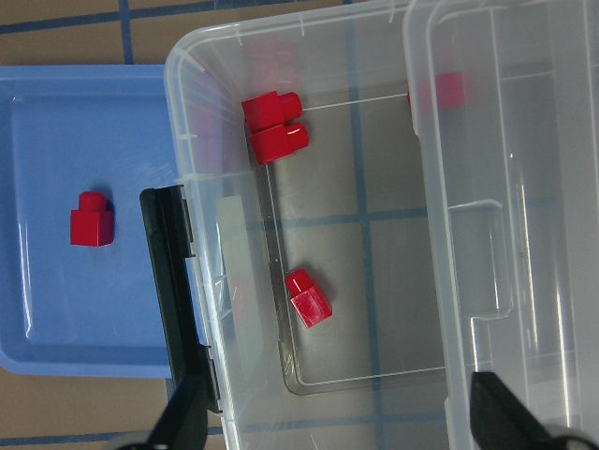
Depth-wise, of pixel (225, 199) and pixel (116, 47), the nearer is pixel (225, 199).
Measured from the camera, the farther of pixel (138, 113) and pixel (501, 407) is pixel (138, 113).
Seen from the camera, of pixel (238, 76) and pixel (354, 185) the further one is pixel (354, 185).
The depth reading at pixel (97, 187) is 0.501 m.
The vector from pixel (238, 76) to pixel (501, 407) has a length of 0.336 m.
